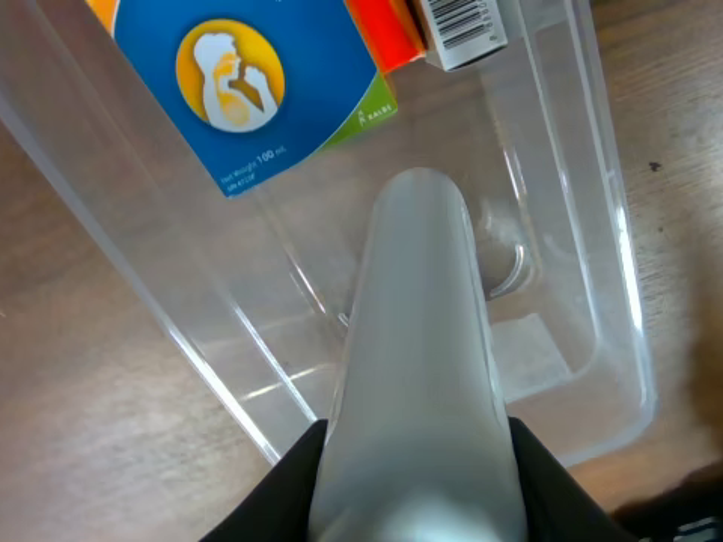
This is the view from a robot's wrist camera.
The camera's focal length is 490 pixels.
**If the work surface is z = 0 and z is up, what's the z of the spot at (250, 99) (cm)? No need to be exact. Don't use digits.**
Eight centimetres.

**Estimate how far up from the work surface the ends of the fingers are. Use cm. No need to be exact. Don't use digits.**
Fifteen centimetres.

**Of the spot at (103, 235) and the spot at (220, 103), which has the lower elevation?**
The spot at (103, 235).

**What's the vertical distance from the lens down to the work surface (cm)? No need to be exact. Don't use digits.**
Twenty-two centimetres.

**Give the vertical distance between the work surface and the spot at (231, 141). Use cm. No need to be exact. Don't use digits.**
Eight centimetres.

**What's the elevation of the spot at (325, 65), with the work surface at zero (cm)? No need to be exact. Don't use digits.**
Eight centimetres.

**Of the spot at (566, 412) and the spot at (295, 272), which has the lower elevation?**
The spot at (295, 272).

